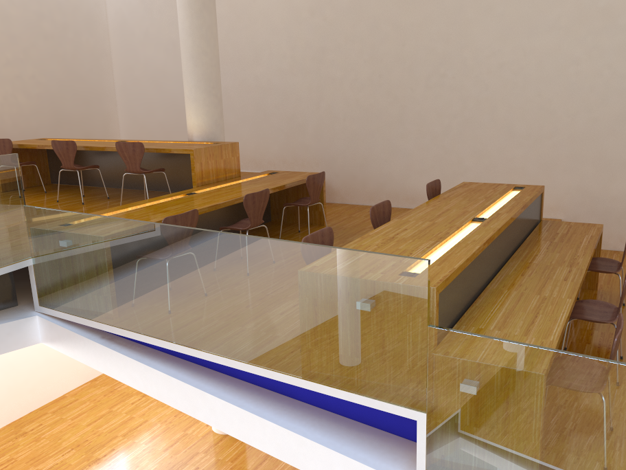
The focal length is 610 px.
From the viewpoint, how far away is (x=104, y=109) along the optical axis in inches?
380

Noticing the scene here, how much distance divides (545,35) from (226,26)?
4281 mm

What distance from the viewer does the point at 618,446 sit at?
2451 millimetres

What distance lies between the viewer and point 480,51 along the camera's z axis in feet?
22.8

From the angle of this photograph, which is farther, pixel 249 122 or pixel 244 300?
pixel 249 122

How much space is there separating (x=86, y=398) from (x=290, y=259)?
7332 mm

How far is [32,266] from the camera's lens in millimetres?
4576

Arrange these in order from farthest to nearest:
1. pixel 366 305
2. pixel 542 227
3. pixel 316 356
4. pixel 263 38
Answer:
1. pixel 263 38
2. pixel 542 227
3. pixel 316 356
4. pixel 366 305

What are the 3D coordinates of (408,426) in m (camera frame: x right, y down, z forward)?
(0.53, 1.06, 3.35)

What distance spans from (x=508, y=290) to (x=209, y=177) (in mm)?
3559

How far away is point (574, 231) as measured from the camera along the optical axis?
515 centimetres

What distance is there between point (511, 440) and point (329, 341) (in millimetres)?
997

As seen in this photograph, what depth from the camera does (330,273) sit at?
3.07 m

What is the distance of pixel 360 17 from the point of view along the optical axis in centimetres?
755

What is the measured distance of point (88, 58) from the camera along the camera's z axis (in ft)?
30.6

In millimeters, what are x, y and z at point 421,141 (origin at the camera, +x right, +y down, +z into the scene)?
(1348, -1160, 7520)

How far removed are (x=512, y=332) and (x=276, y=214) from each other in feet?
14.6

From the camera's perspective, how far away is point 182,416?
8.68 m

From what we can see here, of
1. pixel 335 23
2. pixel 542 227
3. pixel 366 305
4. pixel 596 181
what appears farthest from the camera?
pixel 335 23

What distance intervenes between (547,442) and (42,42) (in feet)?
27.8

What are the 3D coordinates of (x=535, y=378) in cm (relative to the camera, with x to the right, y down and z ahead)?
(96, 62, 258)

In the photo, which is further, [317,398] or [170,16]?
[170,16]

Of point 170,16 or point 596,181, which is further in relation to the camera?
point 170,16
